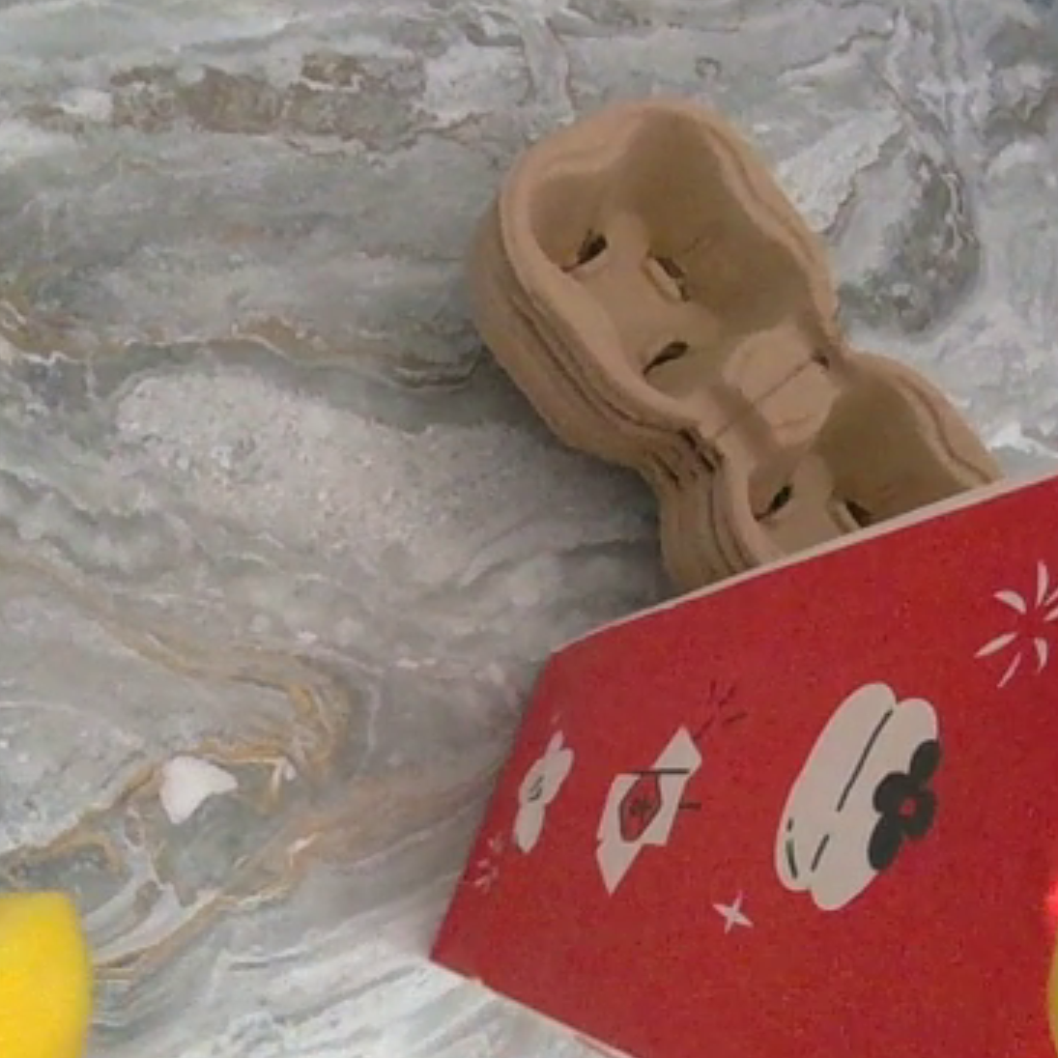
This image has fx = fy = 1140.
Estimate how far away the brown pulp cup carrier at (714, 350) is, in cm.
39.7
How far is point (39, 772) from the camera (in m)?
0.326
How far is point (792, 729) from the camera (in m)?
0.214
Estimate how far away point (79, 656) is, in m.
0.339
